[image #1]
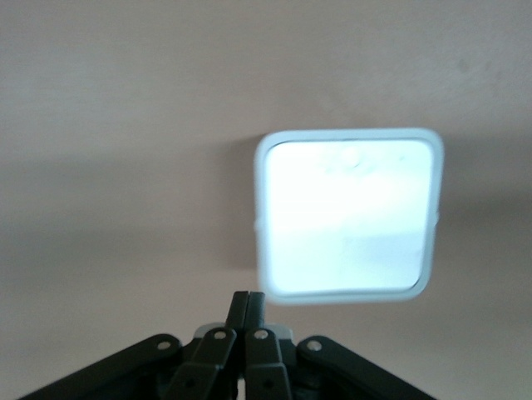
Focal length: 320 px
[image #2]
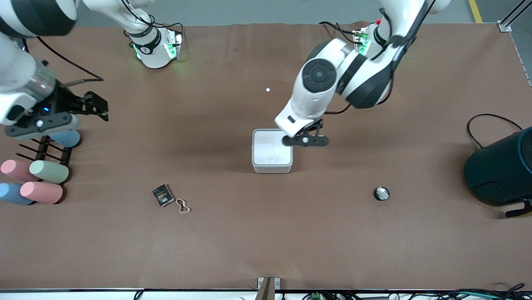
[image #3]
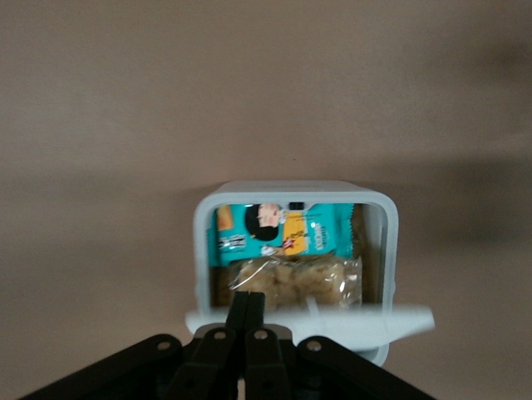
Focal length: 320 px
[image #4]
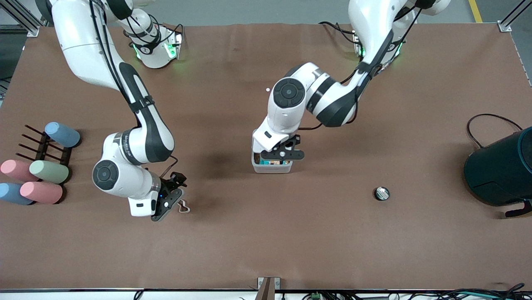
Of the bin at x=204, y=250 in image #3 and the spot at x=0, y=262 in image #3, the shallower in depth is the bin at x=204, y=250 in image #3.
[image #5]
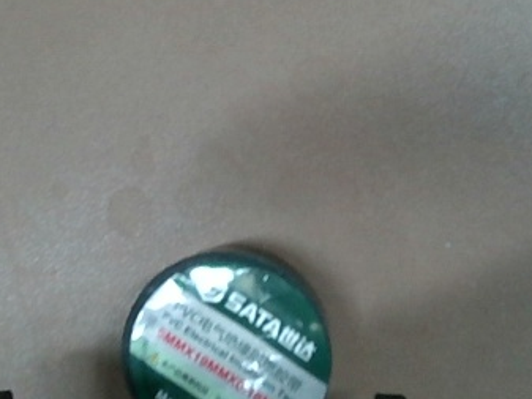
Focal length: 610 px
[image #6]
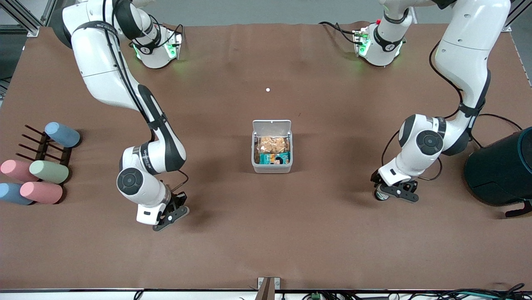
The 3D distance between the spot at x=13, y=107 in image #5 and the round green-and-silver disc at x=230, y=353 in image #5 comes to 92 millimeters.
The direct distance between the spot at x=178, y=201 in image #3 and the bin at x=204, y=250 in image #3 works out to 133 millimeters.
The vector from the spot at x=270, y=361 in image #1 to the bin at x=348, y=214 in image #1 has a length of 181 millimeters.
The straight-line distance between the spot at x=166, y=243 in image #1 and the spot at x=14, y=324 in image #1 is 228 millimeters.
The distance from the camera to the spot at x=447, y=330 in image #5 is 163 millimeters.
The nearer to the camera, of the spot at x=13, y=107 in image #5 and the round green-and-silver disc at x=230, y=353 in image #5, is the round green-and-silver disc at x=230, y=353 in image #5.
